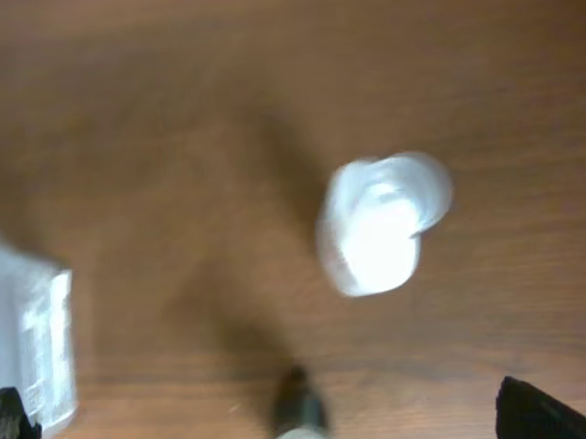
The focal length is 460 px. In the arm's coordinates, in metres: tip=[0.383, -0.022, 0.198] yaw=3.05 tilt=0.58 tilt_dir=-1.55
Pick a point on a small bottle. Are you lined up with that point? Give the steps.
Small bottle: pixel (389, 199)
Going straight down, the gripper lands at: (266, 347)
Offset right in the picture: about 0.050 m
Offset up in the picture: about 0.065 m
Picture right, in the arm's axes = (cos(yaw), sin(yaw)) = (cos(3.05), sin(3.05)) = (-0.996, 0.091)
Picture up, in the arm's axes = (-sin(yaw), cos(yaw)) = (-0.091, -0.996)
Move = offset right * picture right + offset up * picture up = 0.050 * (-0.996, 0.091) + 0.065 * (-0.091, -0.996) = (-0.056, -0.060) m
Goal = tip + move = (0.383, -0.022) + (-0.056, -0.060) = (0.327, -0.082) m
Length of the move = sqrt((-0.056)^2 + (-0.060)^2) = 0.082 m
Lined up (within 0.02 m)? 0.082 >= 0.02, so no
